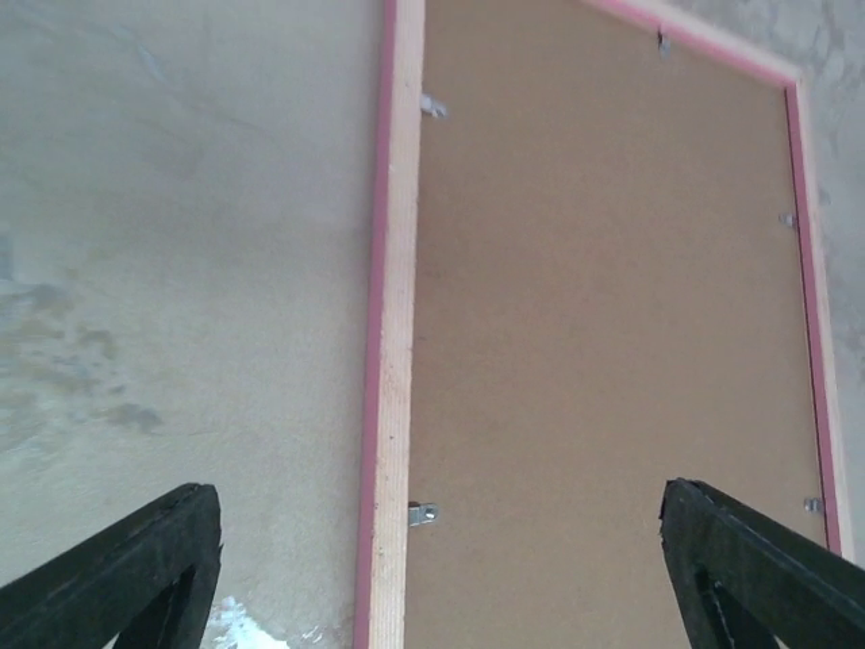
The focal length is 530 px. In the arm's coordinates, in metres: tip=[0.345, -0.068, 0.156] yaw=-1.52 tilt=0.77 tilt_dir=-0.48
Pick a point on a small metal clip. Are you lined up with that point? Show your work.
Small metal clip: at (422, 513)
Where the gripper would land if lowered straight down: (295, 468)
Error right in the image ~ 0.054 m
Error up in the image ~ -0.021 m
Image right, in the arm's axes = (cos(yaw), sin(yaw)) = (cos(-1.52), sin(-1.52)) = (0.051, -0.999)
Image up, in the arm's axes = (-sin(yaw), cos(yaw)) = (0.999, 0.051)
Move = error right * image right + error up * image up = 0.054 * (0.051, -0.999) + (-0.021) * (0.999, 0.051) = (-0.018, -0.055) m
Target = tip + move = (0.345, -0.068) + (-0.018, -0.055) = (0.327, -0.123) m
Distance to move = sqrt((-0.018)**2 + (-0.055)**2) = 0.058 m
Lined up (within 0.02 m)? 0.058 >= 0.02, so no
